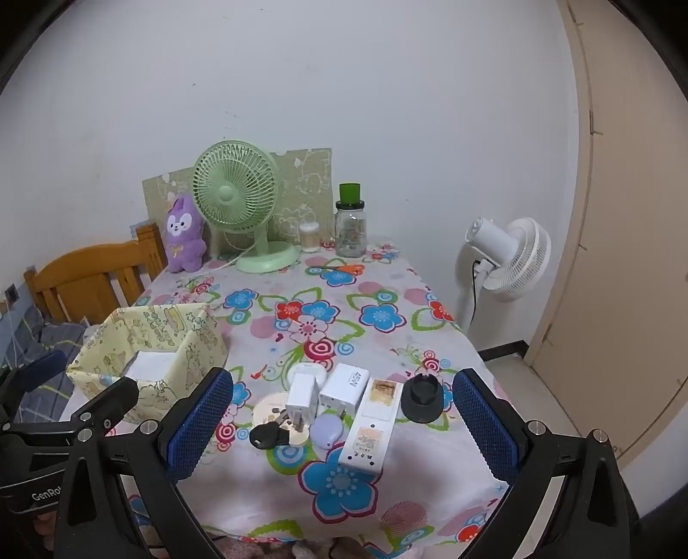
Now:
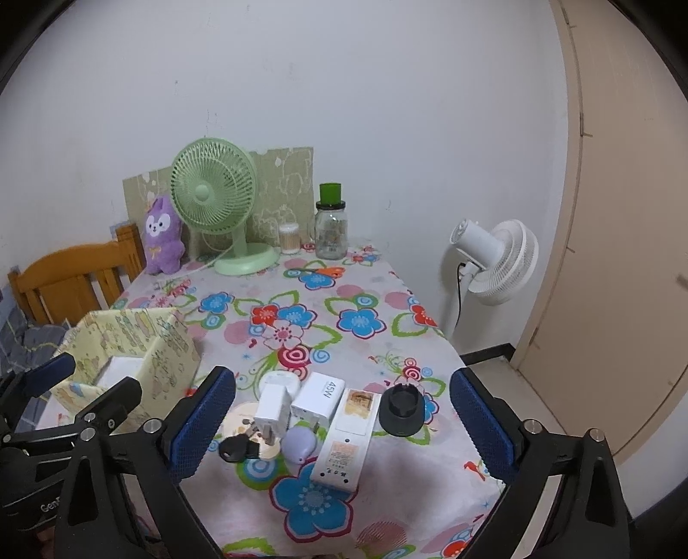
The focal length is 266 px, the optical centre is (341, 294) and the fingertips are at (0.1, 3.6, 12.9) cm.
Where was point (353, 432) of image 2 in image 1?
[378, 418]
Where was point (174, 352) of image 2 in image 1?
[205, 345]
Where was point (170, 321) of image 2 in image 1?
[201, 316]
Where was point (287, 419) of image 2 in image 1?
[315, 408]
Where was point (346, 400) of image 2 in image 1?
[371, 389]
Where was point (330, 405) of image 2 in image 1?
[357, 393]
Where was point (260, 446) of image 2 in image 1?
[290, 433]
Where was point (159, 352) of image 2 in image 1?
[192, 345]
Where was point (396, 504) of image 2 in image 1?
[417, 486]
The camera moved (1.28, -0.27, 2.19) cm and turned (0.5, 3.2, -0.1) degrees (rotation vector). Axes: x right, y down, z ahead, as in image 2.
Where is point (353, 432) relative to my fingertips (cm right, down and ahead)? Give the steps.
In image 1: (378, 418)
Lens distortion: too large to triangulate
Depth ≈ 24.4 cm
Right of the camera ≈ 1.2 cm
Down from the camera ≈ 14.0 cm
Offset = (right, down, depth) - fingertips = (1.2, 14.0, 24.4) - (0.1, 3.6, 12.9) = (1.1, 10.4, 11.5) cm
Is that point where the fingertips would close? no
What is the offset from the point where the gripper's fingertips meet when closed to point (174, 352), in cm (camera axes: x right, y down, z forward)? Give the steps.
In image 1: (205, 345)
Lens distortion: too large to triangulate
Depth ≈ 27.4 cm
Right of the camera ≈ -20.6 cm
Down from the camera ≈ 7.1 cm
Offset = (right, down, depth) - fingertips = (-20.6, 7.1, 27.4) - (0.1, 3.6, 12.9) = (-20.7, 3.5, 14.5) cm
Is that point where the fingertips would close? no
